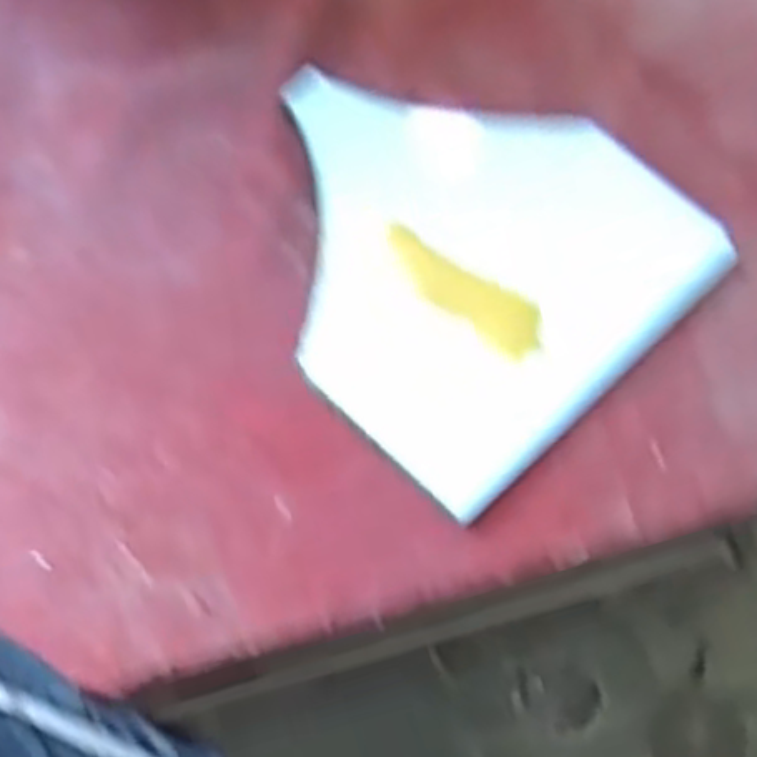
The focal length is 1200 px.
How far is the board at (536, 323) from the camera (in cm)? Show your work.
Opposite edges: (290, 80), (606, 393)
Physical size ~ 20.6 cm
Apparent size = sqrt((606 - 290)**2 + (393 - 80)**2) = 445 px
Depth = focal length * physical size / apparent size = 1200 * 20.6 / 445 = 55.6 cm
